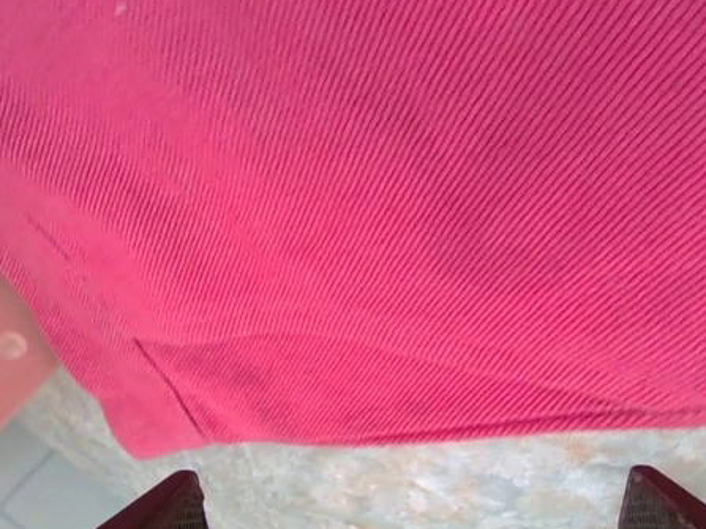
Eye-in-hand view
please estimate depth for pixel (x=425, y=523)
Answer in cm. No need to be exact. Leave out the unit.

21

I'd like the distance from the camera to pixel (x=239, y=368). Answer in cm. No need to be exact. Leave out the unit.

18

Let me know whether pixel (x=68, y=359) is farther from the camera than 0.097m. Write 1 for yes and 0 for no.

1

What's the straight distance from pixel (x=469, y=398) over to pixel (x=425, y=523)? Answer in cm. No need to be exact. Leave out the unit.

9

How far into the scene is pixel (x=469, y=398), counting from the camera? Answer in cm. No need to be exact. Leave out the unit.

15

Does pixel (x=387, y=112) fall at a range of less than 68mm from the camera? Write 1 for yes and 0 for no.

0

